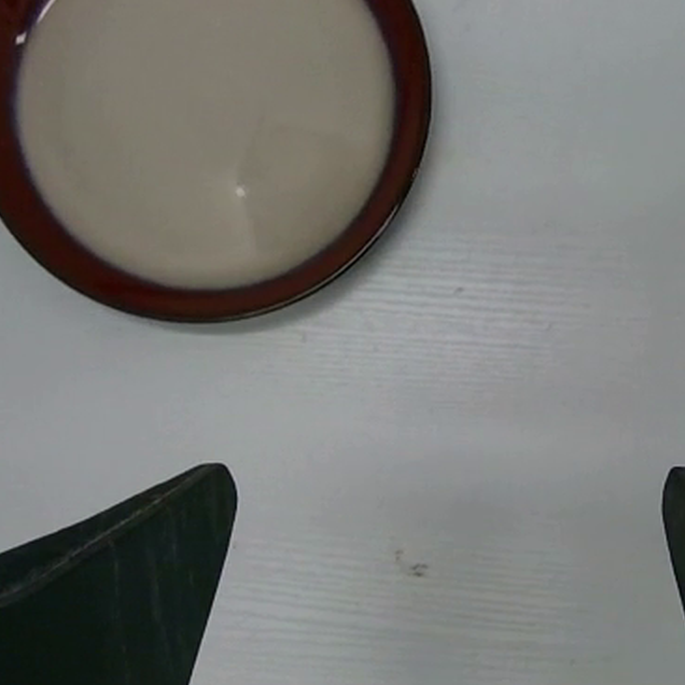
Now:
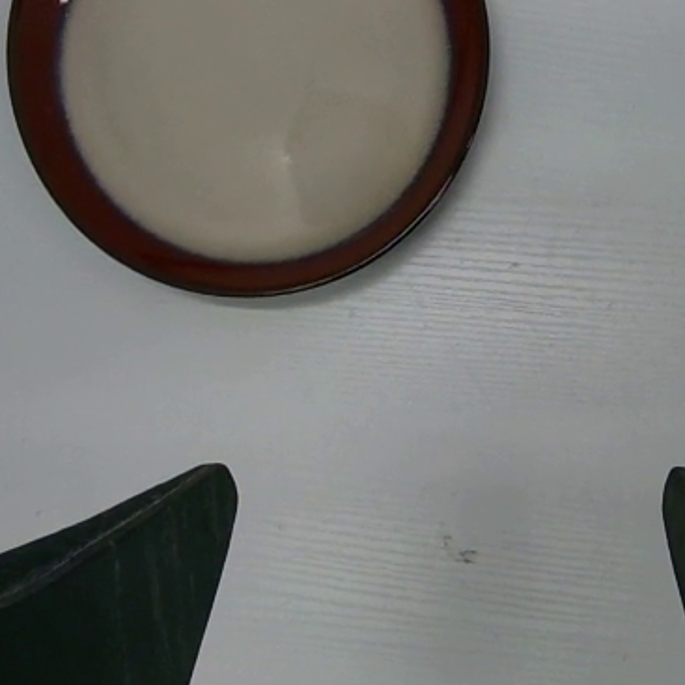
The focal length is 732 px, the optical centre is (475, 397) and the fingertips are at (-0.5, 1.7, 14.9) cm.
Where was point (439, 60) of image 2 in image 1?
[384, 97]
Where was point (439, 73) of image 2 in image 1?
[384, 110]
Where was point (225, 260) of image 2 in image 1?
[181, 288]
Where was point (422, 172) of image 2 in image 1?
[370, 203]
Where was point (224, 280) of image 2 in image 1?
[180, 307]
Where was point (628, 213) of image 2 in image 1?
[565, 240]
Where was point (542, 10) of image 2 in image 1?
[481, 51]
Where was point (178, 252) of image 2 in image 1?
[133, 281]
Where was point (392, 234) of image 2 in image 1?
[343, 261]
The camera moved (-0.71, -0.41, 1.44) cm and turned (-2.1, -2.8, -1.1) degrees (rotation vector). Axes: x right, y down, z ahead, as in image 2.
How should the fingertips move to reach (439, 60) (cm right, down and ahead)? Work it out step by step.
Match in image 1: (384, 97)
Lens distortion: small
Without the rotation = (384, 97) rotated by (2.1, 2.8, 1.1) degrees = (425, 65)
Parallax in x = 425 - 439 = -14 px
Pixels from centre = 425 - 475 = -50 px
Depth = (focal length · move right - pixels from centre · move ahead) / parallax = (732 · (-0.71) - (-50) · 1.44) / (-14) = (-519.72 - (-72)) / (-14) = -447.72 / (-14) = 32.0 cm
Right of the camera = (x - centre x) · depth / focal length = (439 - 475) · 32.0 / 732 = -1.6 cm
Down from the camera = (y - centre y) · depth / focal length = (60 - 397) · 32.0 / 732 = -14.7 cm
Offset = (right, down, depth) - fingertips = (-1.6, -14.7, 32.0) - (-0.5, 1.7, 14.9) = (-1.1, -16.4, 17.1) cm
Is that point where the fingertips would close? no
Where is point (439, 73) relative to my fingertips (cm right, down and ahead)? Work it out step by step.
Match in image 1: (384, 110)
Lens distortion: small, but there's too little parallax to triangulate reliably
Depth ≈ 31.2 cm
Right of the camera = (x - centre x) · depth / focal length = (439 - 475) · 31.2 / 732 = -1.5 cm
Down from the camera = (y - centre y) · depth / focal length = (73 - 397) · 31.2 / 732 = -13.8 cm
Offset = (right, down, depth) - fingertips = (-1.5, -13.8, 31.2) - (-0.5, 1.7, 14.9) = (-1.0, -15.5, 16.3) cm
Is that point where the fingertips would close? no
